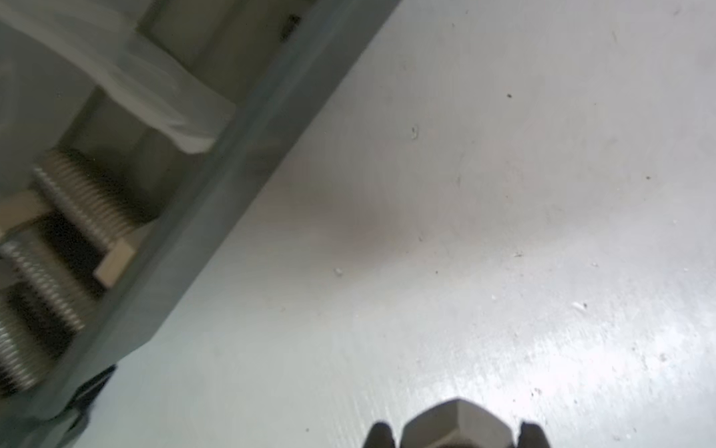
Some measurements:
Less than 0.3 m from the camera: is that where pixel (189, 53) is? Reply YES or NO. YES
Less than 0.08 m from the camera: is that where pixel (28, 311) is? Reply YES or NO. NO
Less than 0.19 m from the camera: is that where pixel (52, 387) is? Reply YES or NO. YES
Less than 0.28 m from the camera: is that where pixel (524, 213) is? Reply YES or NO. YES
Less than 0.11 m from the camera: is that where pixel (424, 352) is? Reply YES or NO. NO
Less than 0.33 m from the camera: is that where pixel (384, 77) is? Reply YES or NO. YES
